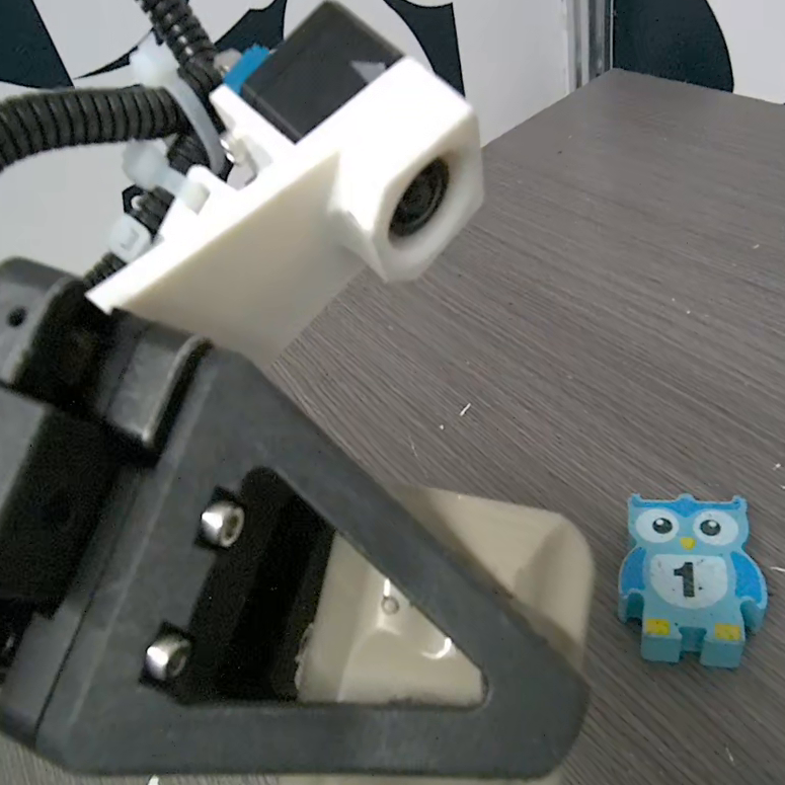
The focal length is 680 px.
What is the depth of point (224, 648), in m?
0.117
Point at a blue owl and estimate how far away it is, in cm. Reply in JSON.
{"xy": [690, 578], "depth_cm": 27.7}
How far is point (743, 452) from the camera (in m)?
0.333
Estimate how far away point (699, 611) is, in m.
0.268
